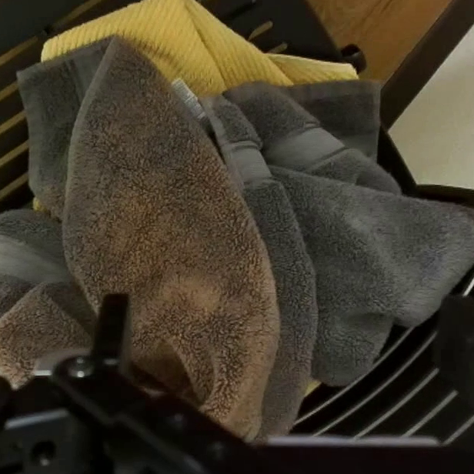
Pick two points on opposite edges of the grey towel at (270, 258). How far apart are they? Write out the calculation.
Actual span ≈ 22.6 cm
Edge pixels: (246, 120), (297, 411)
Apparent span = √((297 - 246)² + (411 - 120)²) = 295 px
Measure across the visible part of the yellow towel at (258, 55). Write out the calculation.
Actual span ≈ 25.3 cm
Edge pixels: (96, 19), (356, 77)
Apparent span = √((356 - 96)² + (77 - 19)²) = 266 px
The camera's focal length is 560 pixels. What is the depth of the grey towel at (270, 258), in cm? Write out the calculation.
Depth = focal length · actual span / apparent span = 560 · 22.6 / 295 = 42.9 cm
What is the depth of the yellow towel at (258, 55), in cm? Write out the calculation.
Depth = focal length · actual span / apparent span = 560 · 25.3 / 266 = 53.3 cm
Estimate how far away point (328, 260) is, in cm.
44.0
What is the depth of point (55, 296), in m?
0.480
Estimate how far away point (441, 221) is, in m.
0.461
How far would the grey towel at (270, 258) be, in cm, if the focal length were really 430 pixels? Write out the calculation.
Depth = focal length · actual span / apparent span = 430 · 22.6 / 295 = 32.9 cm
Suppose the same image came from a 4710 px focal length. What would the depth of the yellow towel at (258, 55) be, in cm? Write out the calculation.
Depth = focal length · actual span / apparent span = 4710 · 25.3 / 266 = 448.0 cm
